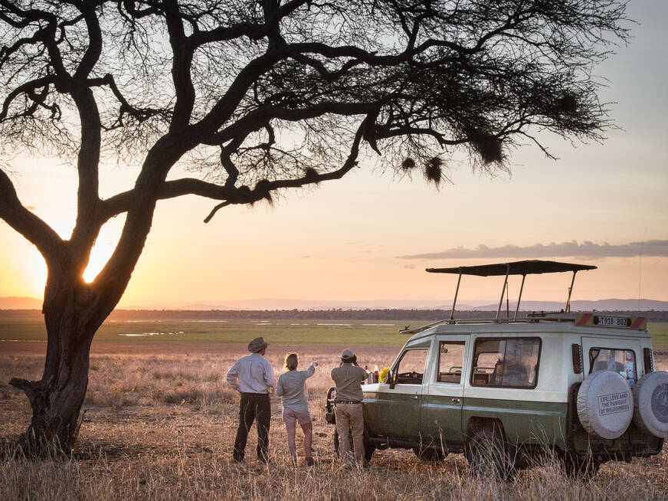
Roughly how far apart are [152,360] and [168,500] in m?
43.1

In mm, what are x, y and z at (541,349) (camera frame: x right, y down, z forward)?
(2777, 1325, 10321)

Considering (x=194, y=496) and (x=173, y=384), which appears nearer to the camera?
(x=194, y=496)

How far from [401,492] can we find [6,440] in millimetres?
8203

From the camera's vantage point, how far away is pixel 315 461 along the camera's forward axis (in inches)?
498

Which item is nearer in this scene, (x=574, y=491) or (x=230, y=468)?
(x=574, y=491)

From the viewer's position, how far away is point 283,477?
1054 centimetres

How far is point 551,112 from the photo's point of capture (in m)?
15.0

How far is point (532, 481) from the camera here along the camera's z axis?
909 centimetres

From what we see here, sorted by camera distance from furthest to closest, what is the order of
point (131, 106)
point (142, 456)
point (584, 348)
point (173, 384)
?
point (173, 384) → point (131, 106) → point (142, 456) → point (584, 348)

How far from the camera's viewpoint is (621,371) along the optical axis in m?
10.8

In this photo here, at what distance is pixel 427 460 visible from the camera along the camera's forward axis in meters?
12.7

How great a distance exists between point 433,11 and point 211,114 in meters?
4.55

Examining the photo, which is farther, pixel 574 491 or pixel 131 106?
pixel 131 106

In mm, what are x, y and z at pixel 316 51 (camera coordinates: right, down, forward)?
(-335, -3847, 14863)

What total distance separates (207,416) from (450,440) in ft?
34.2

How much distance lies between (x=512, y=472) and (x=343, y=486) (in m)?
2.49

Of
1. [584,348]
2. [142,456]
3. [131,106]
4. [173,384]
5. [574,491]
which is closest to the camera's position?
[574,491]

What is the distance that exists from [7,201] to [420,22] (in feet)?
27.3

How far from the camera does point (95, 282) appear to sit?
14.1 m

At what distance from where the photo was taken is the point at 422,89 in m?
14.9

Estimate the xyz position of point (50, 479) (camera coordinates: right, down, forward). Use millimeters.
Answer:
(-3535, 2855, 9528)

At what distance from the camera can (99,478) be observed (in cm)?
1077
